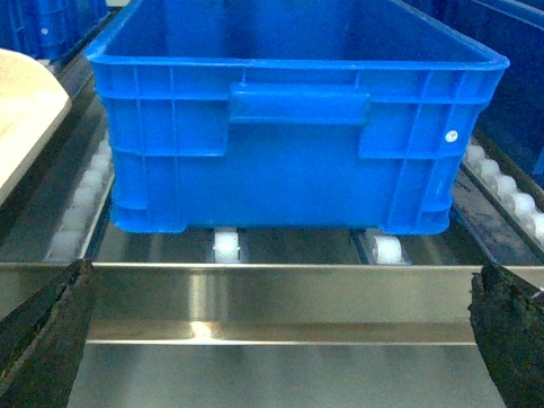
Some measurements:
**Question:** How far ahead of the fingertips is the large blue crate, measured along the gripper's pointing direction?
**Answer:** approximately 0.239 meters

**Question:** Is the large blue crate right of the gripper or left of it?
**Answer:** right

